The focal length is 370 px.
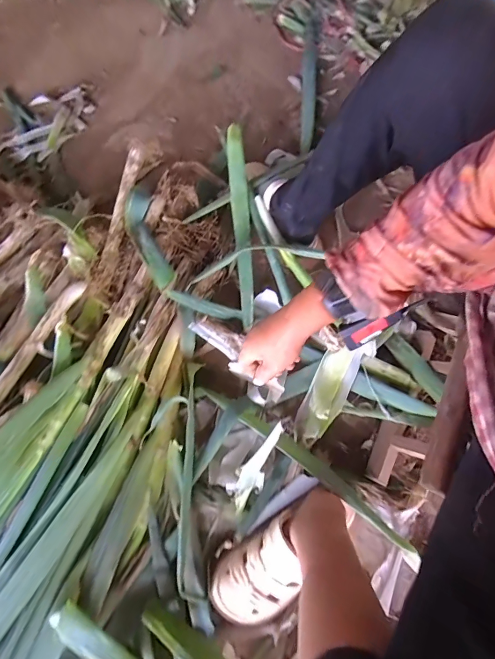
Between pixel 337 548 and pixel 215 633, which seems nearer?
pixel 337 548

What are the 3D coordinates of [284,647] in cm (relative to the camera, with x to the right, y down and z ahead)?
(5.3, 44.9, 52.6)

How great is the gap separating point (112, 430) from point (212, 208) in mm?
446

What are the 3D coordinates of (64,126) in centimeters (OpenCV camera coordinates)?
(-45.4, -50.7, 90.7)

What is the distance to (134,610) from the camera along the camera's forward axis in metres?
0.543

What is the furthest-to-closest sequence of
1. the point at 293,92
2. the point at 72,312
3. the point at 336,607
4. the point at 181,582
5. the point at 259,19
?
the point at 259,19, the point at 293,92, the point at 72,312, the point at 181,582, the point at 336,607

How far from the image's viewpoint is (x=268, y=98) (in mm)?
978

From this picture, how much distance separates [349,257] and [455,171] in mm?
109

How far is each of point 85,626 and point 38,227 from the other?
2.138 ft

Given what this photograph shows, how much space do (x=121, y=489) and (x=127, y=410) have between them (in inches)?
4.73

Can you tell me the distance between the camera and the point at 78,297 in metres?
0.601

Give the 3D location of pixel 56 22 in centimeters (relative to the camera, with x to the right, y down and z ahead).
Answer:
(-54.4, -87.6, 103.6)

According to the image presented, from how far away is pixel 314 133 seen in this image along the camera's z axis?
2.943ft

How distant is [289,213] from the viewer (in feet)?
2.185

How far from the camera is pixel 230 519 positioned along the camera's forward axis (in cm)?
59.8

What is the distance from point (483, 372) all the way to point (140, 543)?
0.529 metres

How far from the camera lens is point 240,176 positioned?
70.7 centimetres

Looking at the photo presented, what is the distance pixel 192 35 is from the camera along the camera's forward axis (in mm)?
983

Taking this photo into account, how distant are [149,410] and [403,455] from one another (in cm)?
43.5

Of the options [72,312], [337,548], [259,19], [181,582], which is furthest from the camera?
[259,19]

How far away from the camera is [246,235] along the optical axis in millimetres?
713

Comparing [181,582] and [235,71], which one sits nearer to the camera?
[181,582]
